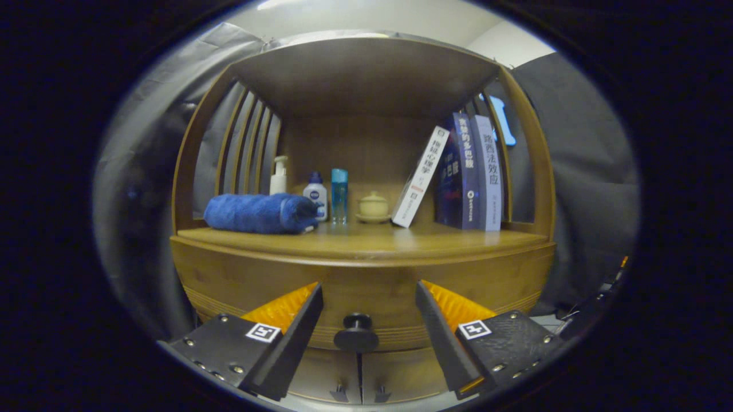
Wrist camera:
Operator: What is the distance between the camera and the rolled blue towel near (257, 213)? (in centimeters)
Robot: I'd estimate 22.2 centimeters.
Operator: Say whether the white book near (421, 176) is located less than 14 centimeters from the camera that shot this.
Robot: no
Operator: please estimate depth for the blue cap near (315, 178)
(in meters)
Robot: I'd estimate 0.451 meters.
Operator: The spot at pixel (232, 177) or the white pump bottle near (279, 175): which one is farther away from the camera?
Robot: That's the white pump bottle near (279, 175).
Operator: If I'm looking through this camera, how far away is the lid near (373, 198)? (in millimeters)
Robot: Its depth is about 411 millimeters.
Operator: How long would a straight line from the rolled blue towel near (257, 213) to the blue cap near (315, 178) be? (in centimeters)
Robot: My estimate is 25.1 centimeters.
